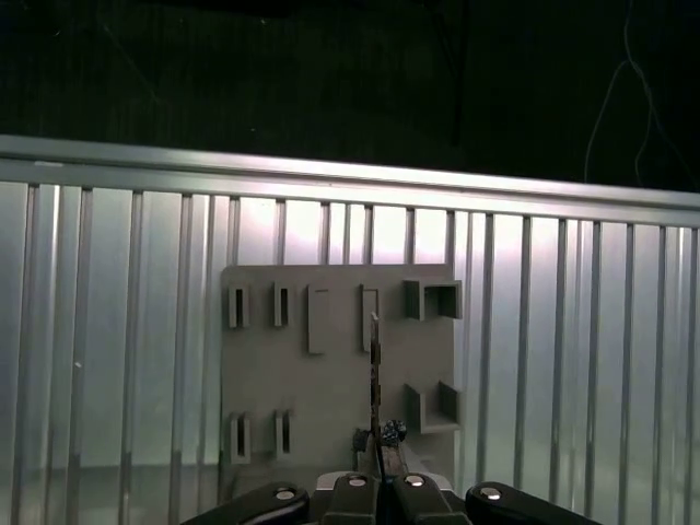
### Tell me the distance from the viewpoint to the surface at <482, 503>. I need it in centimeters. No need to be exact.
10 cm.

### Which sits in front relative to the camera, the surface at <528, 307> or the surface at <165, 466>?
The surface at <165, 466>.

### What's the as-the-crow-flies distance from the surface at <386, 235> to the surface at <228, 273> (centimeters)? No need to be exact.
14 cm.

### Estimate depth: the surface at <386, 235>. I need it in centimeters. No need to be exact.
40 cm.

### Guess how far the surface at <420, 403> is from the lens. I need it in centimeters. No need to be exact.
35 cm.

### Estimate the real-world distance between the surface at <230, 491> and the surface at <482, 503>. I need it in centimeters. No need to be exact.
33 cm.

